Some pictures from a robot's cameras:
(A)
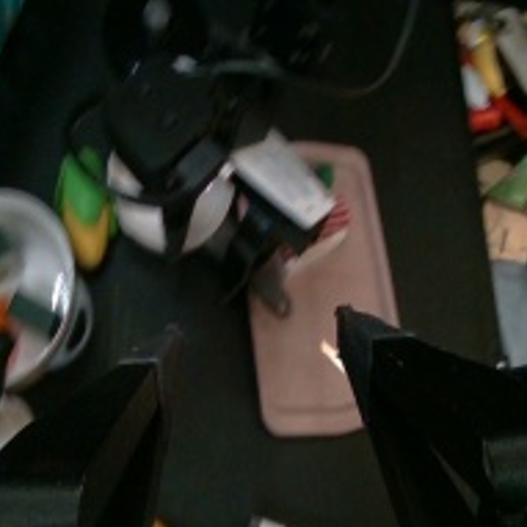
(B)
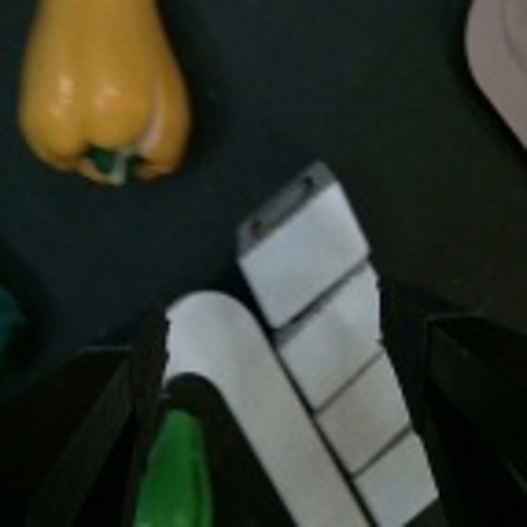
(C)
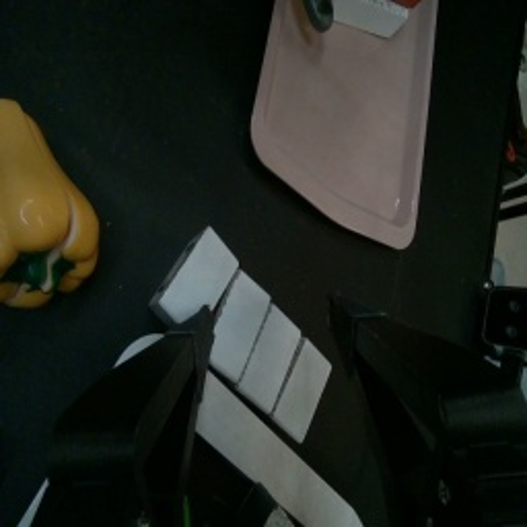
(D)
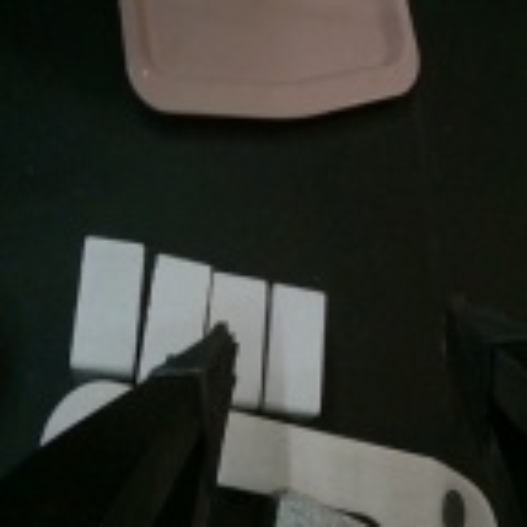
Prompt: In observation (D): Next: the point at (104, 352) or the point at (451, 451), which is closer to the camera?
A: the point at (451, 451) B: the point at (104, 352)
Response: B

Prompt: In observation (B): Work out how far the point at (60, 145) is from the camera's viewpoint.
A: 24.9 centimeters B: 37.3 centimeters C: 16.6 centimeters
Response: C

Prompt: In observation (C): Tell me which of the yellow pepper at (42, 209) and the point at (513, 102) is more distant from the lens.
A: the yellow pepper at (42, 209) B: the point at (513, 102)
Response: B

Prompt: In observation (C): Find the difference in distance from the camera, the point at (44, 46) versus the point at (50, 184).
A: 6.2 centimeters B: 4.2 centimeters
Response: B

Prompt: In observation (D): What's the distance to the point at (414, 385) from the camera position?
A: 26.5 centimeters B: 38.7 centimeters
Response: A

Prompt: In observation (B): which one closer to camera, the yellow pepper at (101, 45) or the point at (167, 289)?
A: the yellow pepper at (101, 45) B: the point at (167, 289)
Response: A

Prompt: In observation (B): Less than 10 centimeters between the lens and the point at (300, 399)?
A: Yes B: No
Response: B

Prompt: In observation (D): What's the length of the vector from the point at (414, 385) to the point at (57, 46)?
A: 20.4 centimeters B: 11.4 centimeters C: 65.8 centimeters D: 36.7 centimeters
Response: A

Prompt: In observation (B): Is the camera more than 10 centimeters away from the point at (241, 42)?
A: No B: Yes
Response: B

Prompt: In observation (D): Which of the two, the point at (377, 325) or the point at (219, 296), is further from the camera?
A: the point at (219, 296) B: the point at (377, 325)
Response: B

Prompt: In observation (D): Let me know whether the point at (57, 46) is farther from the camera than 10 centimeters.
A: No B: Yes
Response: B

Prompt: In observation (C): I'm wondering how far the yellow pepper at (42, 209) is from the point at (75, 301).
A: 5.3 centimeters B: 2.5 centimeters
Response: A

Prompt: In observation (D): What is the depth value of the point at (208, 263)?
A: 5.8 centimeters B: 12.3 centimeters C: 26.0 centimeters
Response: C

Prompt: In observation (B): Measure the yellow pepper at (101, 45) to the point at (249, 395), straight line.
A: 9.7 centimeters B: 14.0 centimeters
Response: A

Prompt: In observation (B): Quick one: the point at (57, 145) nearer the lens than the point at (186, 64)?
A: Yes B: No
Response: A

